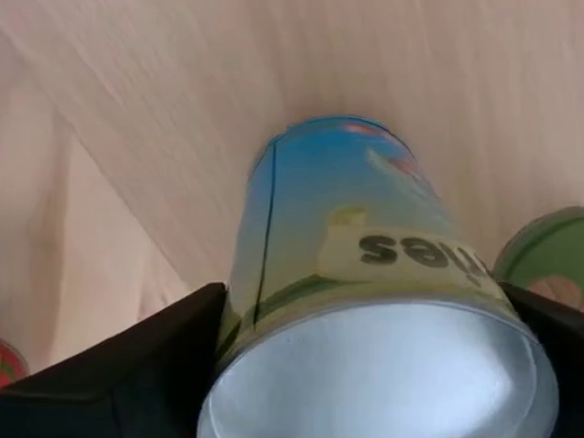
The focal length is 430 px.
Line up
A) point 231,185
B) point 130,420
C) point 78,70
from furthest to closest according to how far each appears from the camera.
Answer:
point 231,185 > point 78,70 > point 130,420

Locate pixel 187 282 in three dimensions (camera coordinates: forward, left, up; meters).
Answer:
(0.182, 0.043, -0.027)

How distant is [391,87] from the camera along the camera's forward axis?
0.150 meters

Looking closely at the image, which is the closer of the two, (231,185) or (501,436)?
(501,436)

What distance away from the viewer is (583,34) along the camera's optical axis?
0.146 m

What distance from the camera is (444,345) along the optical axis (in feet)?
0.245

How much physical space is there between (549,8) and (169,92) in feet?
0.441

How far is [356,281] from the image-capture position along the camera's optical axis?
0.231 ft

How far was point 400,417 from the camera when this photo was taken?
0.082 meters

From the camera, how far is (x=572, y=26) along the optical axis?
0.145 meters

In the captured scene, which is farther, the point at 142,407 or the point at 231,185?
the point at 231,185

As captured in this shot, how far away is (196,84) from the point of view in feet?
0.478

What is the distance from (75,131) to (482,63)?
144 millimetres

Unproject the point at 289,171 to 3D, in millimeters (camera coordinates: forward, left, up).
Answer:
(123, 0, 14)

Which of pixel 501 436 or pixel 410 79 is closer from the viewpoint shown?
pixel 501 436

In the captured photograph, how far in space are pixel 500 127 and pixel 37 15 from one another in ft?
0.529

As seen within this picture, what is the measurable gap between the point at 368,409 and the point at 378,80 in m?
0.111

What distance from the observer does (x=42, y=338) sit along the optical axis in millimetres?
250

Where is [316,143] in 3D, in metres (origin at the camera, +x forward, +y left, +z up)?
(0.132, -0.008, 0.023)

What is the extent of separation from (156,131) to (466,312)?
4.74 inches

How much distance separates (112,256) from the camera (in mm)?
229

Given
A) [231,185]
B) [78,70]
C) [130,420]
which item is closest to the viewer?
[130,420]
